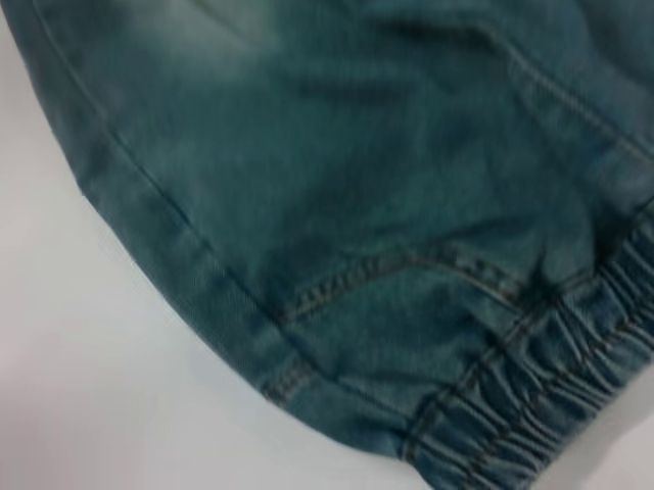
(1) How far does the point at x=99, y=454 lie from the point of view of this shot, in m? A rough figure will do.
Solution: ~0.29 m
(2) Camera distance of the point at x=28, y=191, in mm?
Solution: ~366 mm
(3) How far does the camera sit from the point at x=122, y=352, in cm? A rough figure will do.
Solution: ~31 cm
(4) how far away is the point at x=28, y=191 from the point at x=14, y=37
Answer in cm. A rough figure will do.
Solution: ~13 cm
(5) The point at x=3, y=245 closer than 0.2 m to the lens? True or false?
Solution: false
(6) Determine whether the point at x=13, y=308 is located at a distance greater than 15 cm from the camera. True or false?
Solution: true
